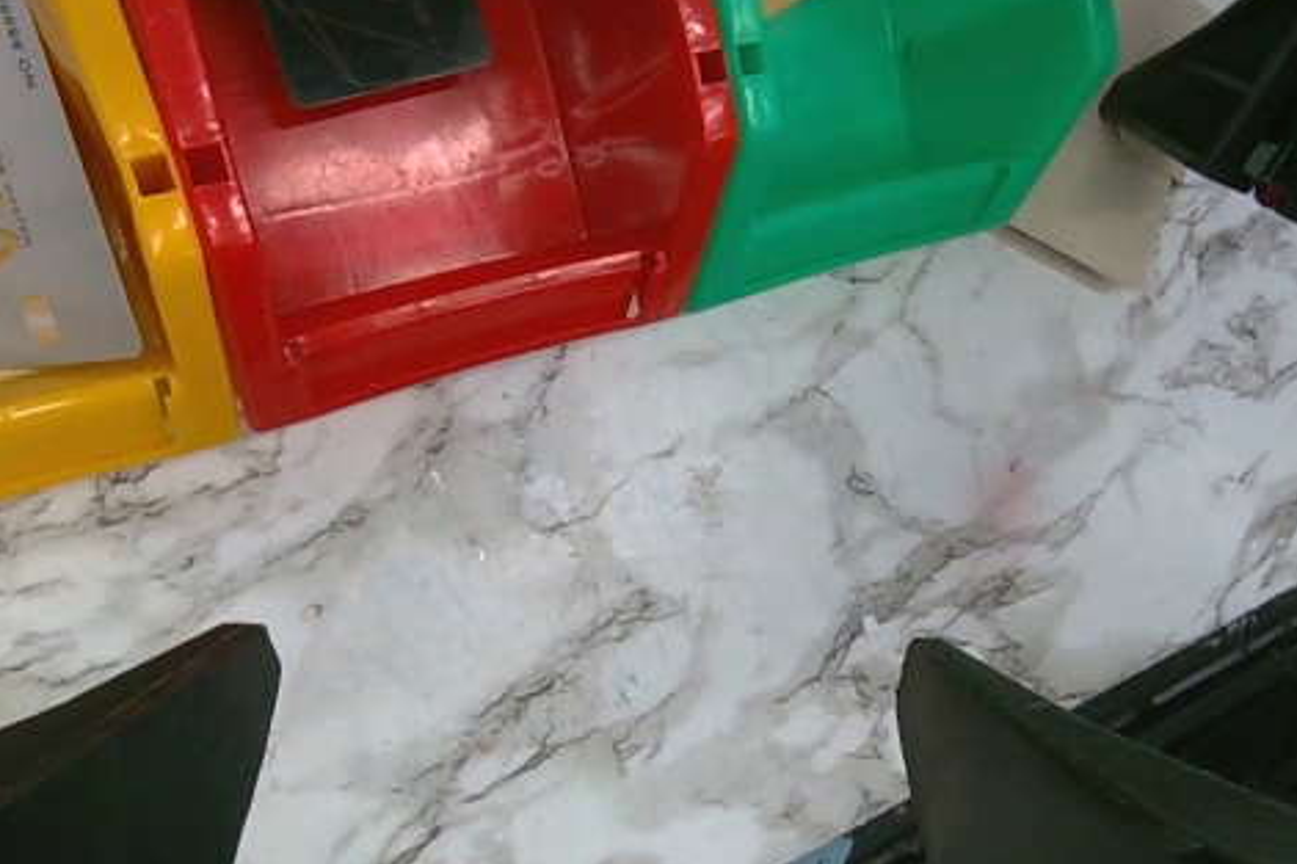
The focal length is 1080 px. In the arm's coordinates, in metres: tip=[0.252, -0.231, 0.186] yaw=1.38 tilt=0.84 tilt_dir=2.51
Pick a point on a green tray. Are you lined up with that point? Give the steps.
Green tray: pixel (909, 95)
Going straight down, the gripper lands at: (337, 525)
Error right in the picture ≈ 0.182 m
Error up in the picture ≈ 0.131 m
Picture right, in the arm's axes = (cos(yaw), sin(yaw)) = (cos(1.38), sin(1.38)) = (0.190, 0.982)
Picture up, in the arm's axes = (-sin(yaw), cos(yaw)) = (-0.982, 0.190)
Move = error right × picture right + error up × picture up = 0.182 × (0.190, 0.982) + 0.131 × (-0.982, 0.190) = (-0.094, 0.204) m
Target = tip + move = (0.252, -0.231) + (-0.094, 0.204) = (0.158, -0.027) m
Distance to move = √((-0.094)² + 0.204²) = 0.225 m
Lined up (within 0.02 m)? 0.225 ≥ 0.02, so no
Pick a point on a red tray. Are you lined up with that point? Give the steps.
Red tray: pixel (420, 233)
Going straight down, the gripper lands at: (337, 525)
Error right in the picture ≈ 0.023 m
Error up in the picture ≈ 0.080 m
Picture right, in the arm's axes = (cos(yaw), sin(yaw)) = (cos(1.38), sin(1.38)) = (0.190, 0.982)
Picture up, in the arm's axes = (-sin(yaw), cos(yaw)) = (-0.982, 0.190)
Move = error right × picture right + error up × picture up = 0.023 × (0.190, 0.982) + 0.080 × (-0.982, 0.190) = (-0.074, 0.038) m
Target = tip + move = (0.252, -0.231) + (-0.074, 0.038) = (0.178, -0.193) m
Distance to move = √((-0.074)² + 0.038²) = 0.083 m
Lined up (within 0.02 m)? 0.083 ≥ 0.02, so no
